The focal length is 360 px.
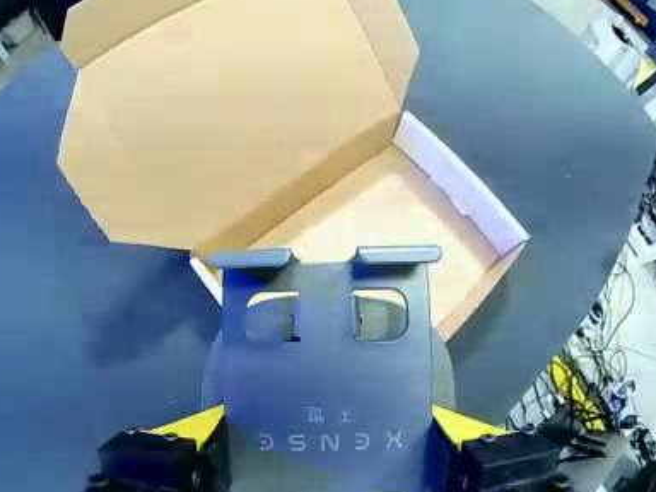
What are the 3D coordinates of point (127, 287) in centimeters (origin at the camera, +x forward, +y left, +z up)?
(24.7, 15.5, -2.9)

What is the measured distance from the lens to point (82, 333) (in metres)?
0.232

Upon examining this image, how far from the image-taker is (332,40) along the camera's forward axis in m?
0.226

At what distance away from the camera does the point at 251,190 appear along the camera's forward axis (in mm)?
231

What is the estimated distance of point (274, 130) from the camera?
22.5 centimetres

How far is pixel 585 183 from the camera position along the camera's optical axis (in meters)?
0.316

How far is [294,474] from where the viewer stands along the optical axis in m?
0.082

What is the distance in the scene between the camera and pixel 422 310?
0.096 m

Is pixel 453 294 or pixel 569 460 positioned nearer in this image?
pixel 453 294

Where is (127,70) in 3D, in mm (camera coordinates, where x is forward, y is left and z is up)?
(169, 115, 104)

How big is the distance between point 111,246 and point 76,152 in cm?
11.3

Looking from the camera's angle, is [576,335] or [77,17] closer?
[77,17]

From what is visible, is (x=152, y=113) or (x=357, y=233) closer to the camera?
(x=152, y=113)

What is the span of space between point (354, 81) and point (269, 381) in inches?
8.71

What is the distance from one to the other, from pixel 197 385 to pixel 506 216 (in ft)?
0.839

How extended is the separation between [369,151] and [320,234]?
81mm

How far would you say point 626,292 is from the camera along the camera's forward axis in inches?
44.11
